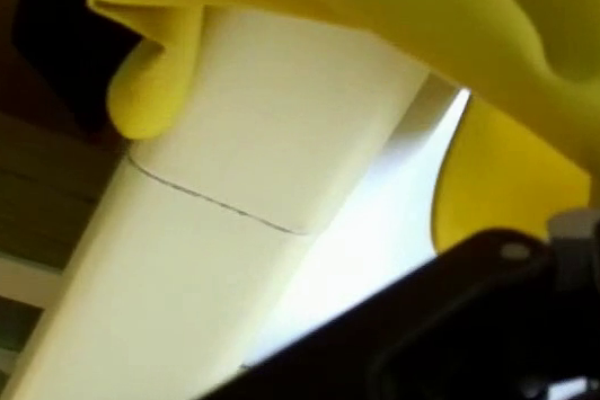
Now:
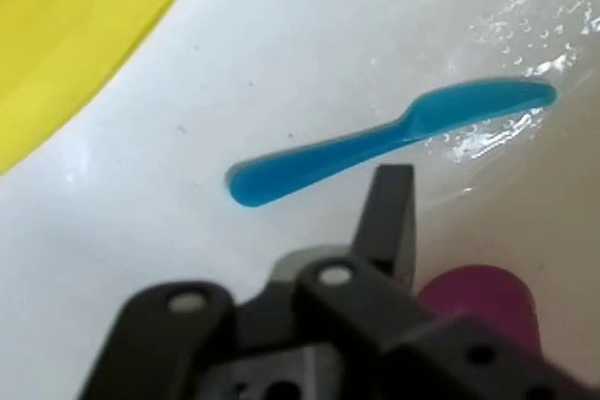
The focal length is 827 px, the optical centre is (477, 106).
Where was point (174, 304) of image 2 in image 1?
on the gripper
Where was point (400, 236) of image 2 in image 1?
on the gripper
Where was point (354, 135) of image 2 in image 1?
out of view
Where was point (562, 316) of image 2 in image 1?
out of view
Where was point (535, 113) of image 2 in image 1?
out of view
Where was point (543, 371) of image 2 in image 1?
on the gripper
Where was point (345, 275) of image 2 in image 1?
on the gripper
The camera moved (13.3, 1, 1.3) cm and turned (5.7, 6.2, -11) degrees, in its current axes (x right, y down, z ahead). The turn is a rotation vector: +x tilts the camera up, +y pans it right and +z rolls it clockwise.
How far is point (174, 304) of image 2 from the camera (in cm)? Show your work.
Match in image 1: it moves with the camera, so can't triangulate
Depth ≈ 10.5 cm
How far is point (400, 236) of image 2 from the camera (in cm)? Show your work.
Match in image 1: it moves with the camera, so can't triangulate
Depth ≈ 13.1 cm
